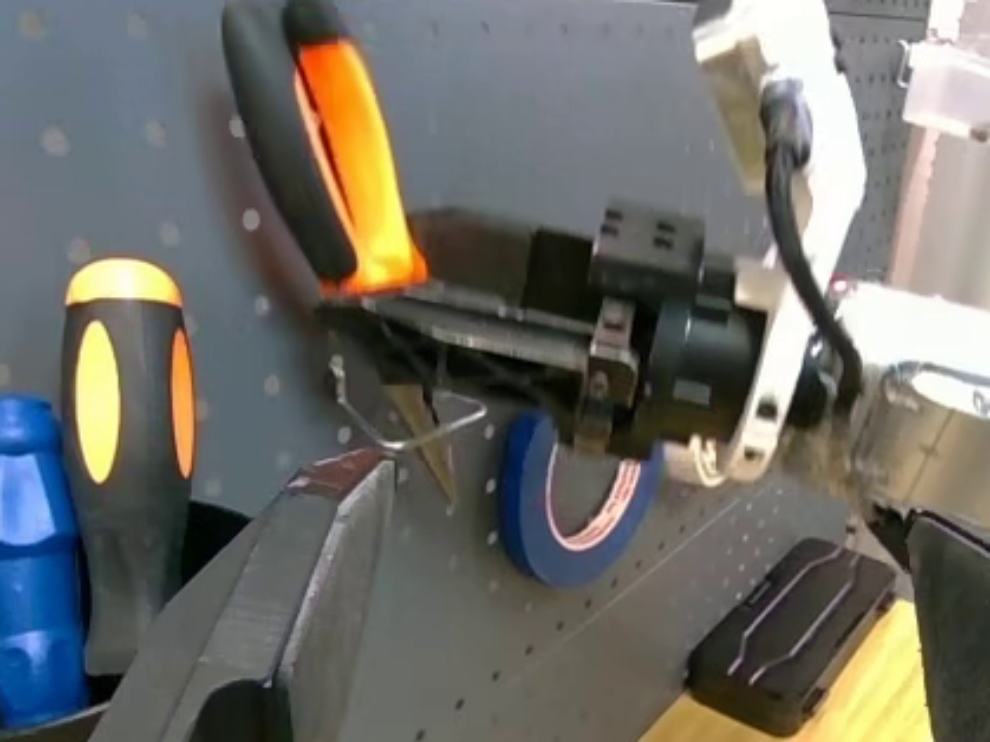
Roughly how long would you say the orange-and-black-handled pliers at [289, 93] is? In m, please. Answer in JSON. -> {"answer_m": 0.076}
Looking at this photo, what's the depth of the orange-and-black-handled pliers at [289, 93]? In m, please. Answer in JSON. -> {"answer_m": 0.234}
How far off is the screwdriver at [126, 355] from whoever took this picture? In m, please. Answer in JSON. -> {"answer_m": 0.190}
